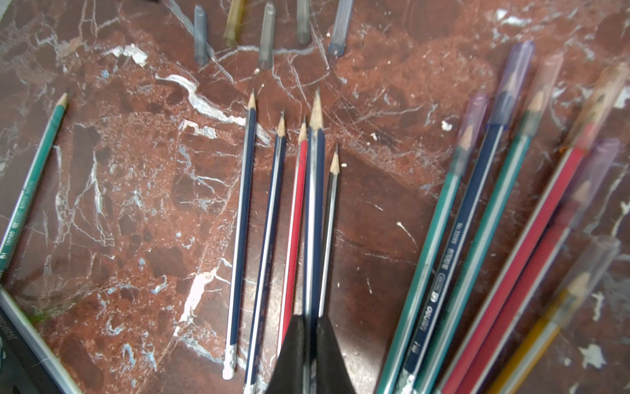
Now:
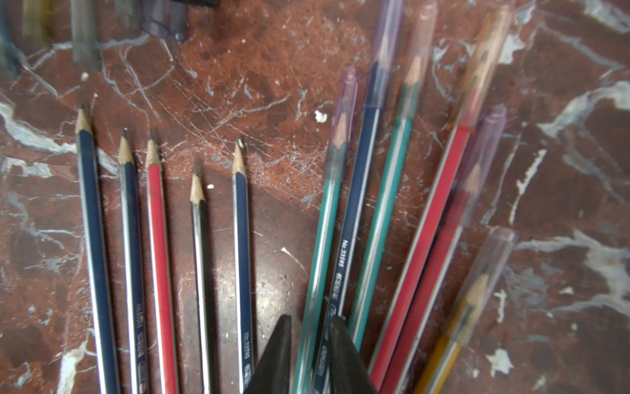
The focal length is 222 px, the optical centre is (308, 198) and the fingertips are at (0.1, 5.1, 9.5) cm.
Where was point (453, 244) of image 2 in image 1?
[560, 242]
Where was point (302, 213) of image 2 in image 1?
[420, 197]
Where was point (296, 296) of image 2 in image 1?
[405, 264]
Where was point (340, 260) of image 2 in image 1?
[454, 238]
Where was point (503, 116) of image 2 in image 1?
[616, 146]
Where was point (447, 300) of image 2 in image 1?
[545, 292]
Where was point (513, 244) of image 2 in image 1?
[617, 252]
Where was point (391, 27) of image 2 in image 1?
[521, 67]
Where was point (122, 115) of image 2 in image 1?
[281, 102]
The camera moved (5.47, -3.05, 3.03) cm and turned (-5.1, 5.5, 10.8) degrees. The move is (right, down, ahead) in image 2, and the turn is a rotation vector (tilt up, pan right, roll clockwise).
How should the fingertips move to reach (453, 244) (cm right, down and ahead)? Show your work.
Match in image 1: (560, 242)
Lens distortion: small
With the camera's turn undone = (560, 242) rotated by (5.1, -5.5, -10.8) degrees = (517, 178)
Shift in y = 178 - 244 = -66 px
Pixels from centre = 178 - 198 = -20 px
Depth = (focal length * move down - pixels from centre * move ahead) / shift = (222 * (-3.05) - (-20) * 3.03) / (-66) = (-677.1 - (-60.6)) / (-66) = -616.5 / (-66) = 9.3 cm
Right of the camera ≈ 6.2 cm
Down from the camera ≈ 1.8 cm
From the fingertips = (right, down, depth) - fingertips = (6.2, 1.8, 9.3) - (0.1, 5.1, 9.5) = (6.1, -3.3, -0.2) cm
Between the fingers? no
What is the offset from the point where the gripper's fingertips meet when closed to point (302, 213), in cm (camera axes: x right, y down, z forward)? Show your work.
Match in image 1: (420, 197)
Lens distortion: small
With the camera's turn undone = (420, 197) rotated by (5.1, -5.5, -10.8) degrees = (391, 159)
Shift in x = 391 - 302 = 89 px
Pixels from centre = 391 - 308 = 83 px
Depth = (focal length * move right - pixels from centre * move ahead) / shift = (222 * 5.47 - 83 * 3.03) / 89 = (1214.34 - 251.49) / 89 = 962.85 / 89 = 10.8 cm
Right of the camera = (x - centre x) * depth / focal length = (302 - 308) * 10.8 / 222 = -0.3 cm
Down from the camera = (y - centre y) * depth / focal length = (213 - 198) * 10.8 / 222 = 0.7 cm
From the fingertips = (right, down, depth) - fingertips = (-0.3, 0.7, 10.8) - (0.1, 5.1, 9.5) = (-0.4, -4.4, 1.3) cm
Between the fingers? no
